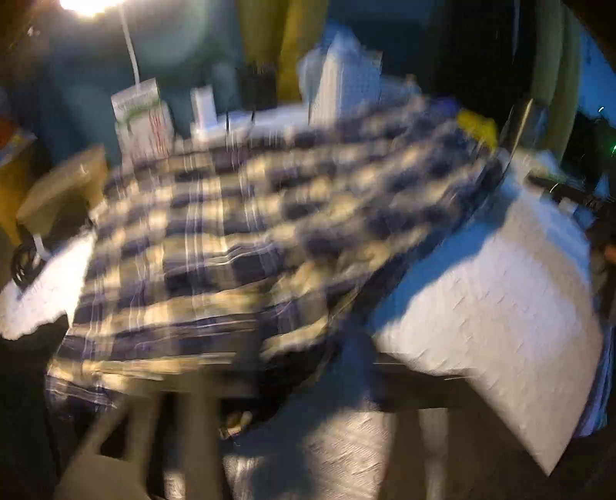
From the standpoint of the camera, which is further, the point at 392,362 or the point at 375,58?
the point at 375,58

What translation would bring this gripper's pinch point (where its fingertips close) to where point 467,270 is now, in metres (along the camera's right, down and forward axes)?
(0.134, -0.022, 0.035)

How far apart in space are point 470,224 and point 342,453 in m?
0.231

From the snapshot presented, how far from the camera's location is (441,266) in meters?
0.168

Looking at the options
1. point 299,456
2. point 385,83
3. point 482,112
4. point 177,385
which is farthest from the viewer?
point 482,112

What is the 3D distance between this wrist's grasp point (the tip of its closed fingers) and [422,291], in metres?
0.086

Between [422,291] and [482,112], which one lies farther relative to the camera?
[482,112]

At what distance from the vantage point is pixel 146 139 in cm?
22.9

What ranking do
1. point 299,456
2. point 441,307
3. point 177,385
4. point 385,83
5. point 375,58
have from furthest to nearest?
point 385,83 → point 375,58 → point 441,307 → point 299,456 → point 177,385

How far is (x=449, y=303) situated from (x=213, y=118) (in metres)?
0.367

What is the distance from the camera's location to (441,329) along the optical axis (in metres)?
0.134

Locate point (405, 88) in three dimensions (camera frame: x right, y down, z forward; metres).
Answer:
(0.172, -0.291, 0.314)

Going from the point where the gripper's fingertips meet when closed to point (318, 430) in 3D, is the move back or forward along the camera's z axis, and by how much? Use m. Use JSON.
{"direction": "back", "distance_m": 0.034}

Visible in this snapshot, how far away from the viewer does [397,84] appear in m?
0.310

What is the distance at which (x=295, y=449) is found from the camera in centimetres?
8.9

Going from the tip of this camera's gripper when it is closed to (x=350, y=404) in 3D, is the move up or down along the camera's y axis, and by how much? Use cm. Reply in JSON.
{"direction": "down", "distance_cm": 4.4}

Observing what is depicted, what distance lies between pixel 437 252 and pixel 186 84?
378 millimetres

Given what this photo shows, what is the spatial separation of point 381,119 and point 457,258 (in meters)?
0.161

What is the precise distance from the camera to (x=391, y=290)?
150mm

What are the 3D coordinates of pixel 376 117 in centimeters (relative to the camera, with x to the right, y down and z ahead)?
(7.5, -14.9, 21.8)

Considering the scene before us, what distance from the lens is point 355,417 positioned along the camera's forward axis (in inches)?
3.99

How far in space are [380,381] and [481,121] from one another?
466mm

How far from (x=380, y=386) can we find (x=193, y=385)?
0.062 meters

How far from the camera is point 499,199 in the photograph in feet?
0.768

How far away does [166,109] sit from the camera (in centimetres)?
26.3

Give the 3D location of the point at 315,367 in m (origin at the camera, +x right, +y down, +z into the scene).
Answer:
(0.005, 0.056, 0.110)
